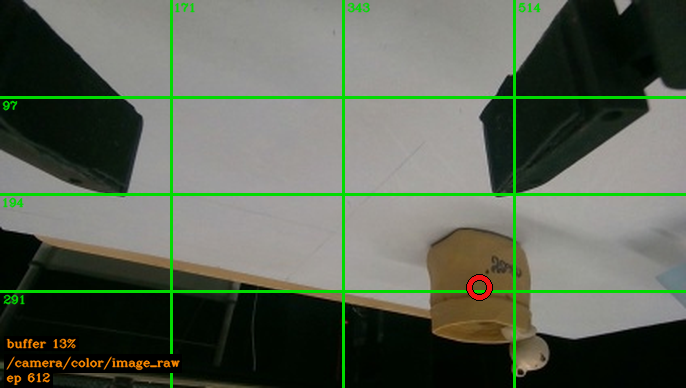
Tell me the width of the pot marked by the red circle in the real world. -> That'd be about 79 mm.
